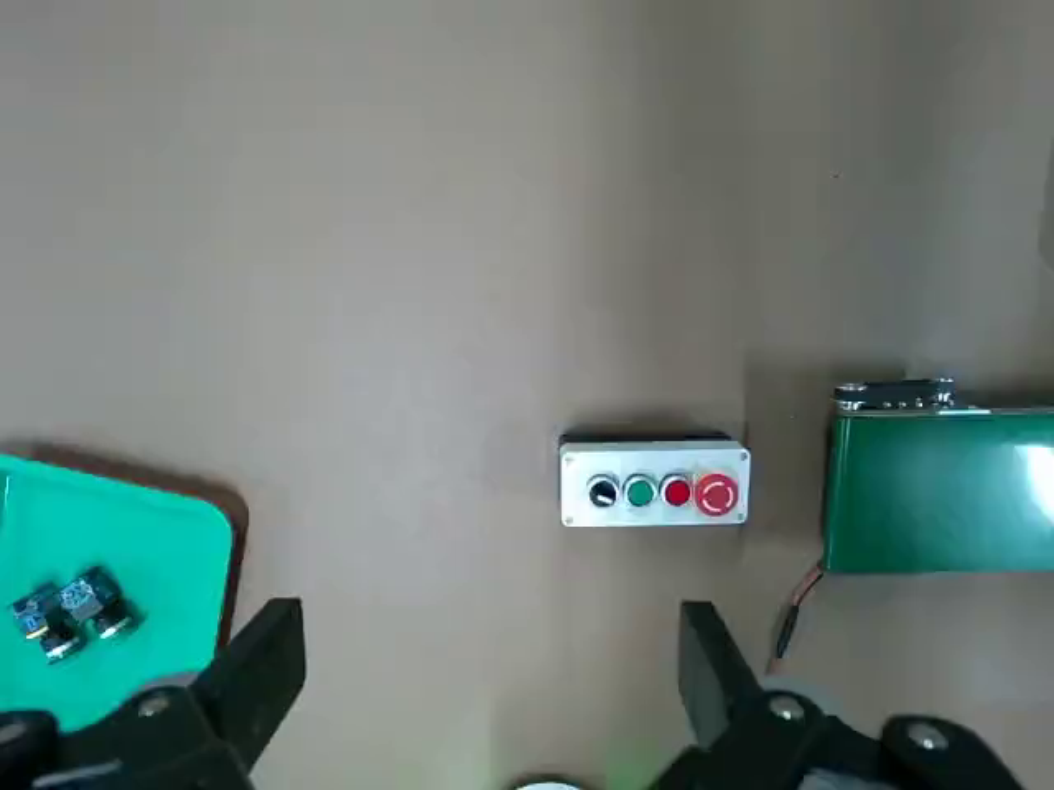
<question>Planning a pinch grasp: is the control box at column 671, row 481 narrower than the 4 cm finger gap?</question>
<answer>no</answer>
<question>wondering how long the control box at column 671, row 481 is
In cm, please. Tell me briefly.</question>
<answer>About 16.9 cm, I think.</answer>
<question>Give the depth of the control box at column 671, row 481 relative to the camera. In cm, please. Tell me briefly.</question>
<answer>56.8 cm, roughly.</answer>
